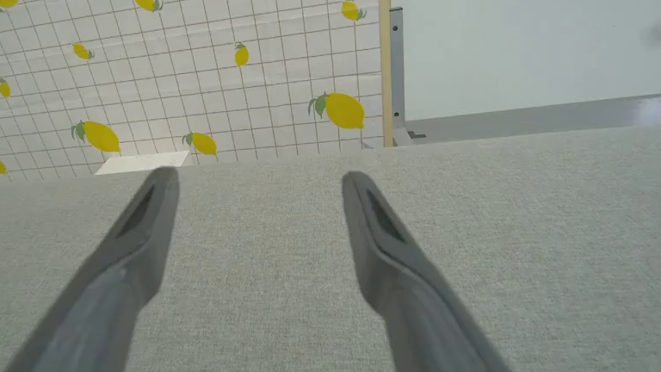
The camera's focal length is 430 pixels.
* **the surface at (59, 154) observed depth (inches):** 38.5
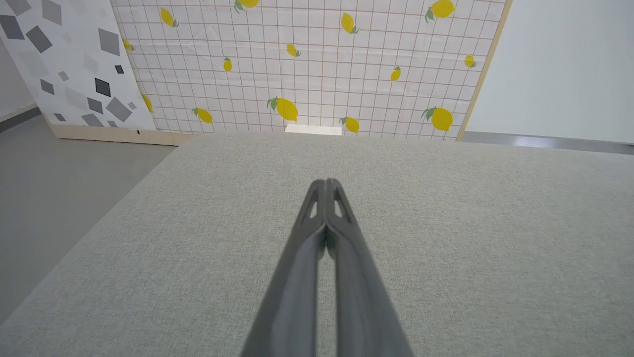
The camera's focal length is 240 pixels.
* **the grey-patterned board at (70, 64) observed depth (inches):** 35.9
